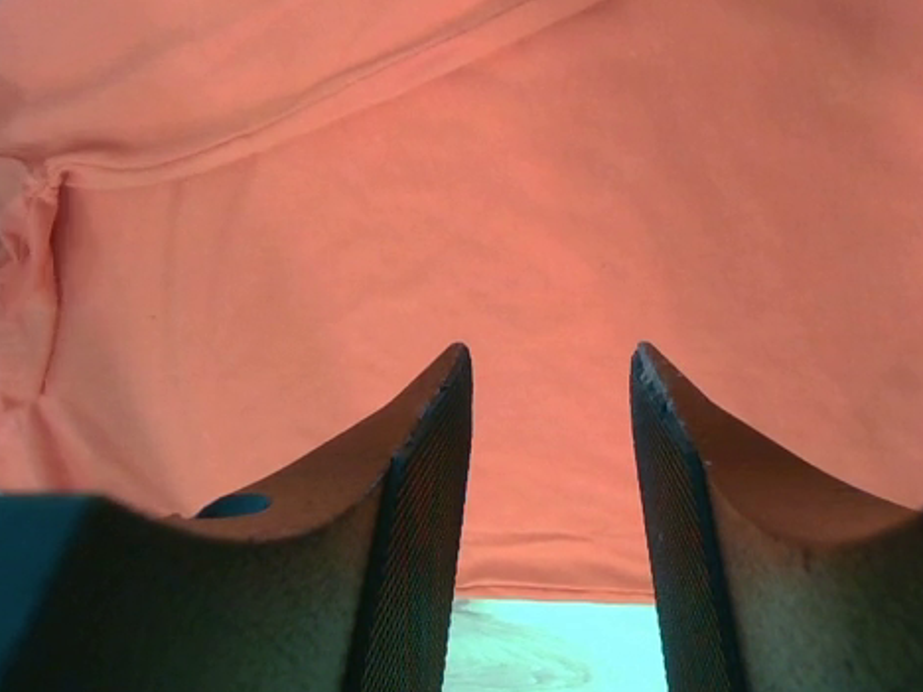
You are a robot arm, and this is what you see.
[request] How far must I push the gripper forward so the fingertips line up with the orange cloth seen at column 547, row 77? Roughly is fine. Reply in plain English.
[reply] Around 5 inches to go.
